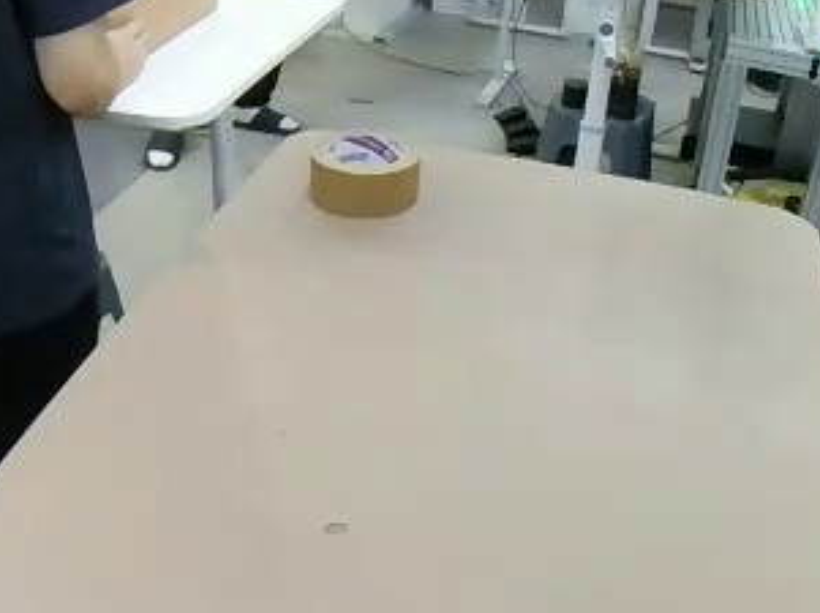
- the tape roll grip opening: 4.1 inches
